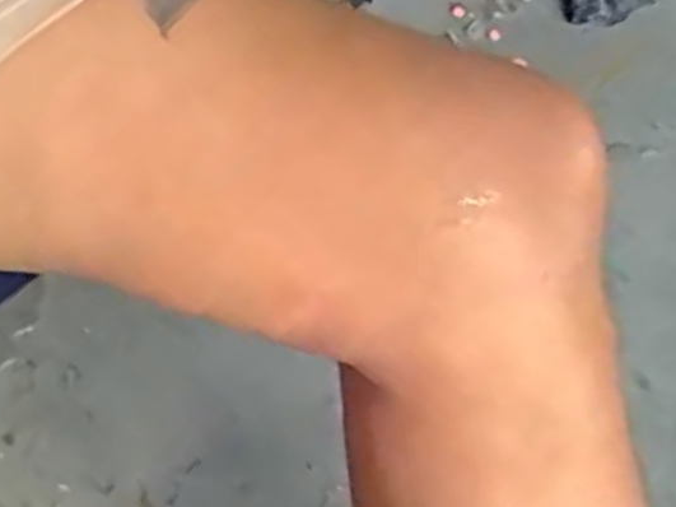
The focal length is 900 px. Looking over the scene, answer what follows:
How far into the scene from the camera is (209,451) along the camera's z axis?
580mm

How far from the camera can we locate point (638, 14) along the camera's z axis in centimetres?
83.1

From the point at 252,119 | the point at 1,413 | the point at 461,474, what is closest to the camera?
the point at 252,119

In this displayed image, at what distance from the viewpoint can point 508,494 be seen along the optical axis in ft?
1.117

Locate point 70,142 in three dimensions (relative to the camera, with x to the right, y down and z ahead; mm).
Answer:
(-95, -40, 307)

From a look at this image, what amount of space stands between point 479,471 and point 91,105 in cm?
18.9

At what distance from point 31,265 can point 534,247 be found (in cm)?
18.4

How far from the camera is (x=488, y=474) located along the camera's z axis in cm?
33.8

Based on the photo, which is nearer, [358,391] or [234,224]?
[234,224]

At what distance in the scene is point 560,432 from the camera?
13.44 inches

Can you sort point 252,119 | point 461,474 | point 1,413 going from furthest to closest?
1. point 1,413
2. point 461,474
3. point 252,119

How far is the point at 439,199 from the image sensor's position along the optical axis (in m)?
0.306

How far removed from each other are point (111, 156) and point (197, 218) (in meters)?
0.038

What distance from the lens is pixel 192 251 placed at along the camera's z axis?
31.8 cm

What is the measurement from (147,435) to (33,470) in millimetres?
76

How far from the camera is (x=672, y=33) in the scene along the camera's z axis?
2.752 ft

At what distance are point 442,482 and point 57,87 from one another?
0.647 feet

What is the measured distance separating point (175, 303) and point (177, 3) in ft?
0.364

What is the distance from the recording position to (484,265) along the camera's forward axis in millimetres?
316

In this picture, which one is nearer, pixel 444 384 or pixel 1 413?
pixel 444 384

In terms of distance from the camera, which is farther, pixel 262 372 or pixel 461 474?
pixel 262 372

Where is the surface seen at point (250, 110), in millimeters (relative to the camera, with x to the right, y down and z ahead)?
(-31, -49, 306)

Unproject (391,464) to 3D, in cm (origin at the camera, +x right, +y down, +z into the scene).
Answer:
(1.8, 7.8, 34.9)
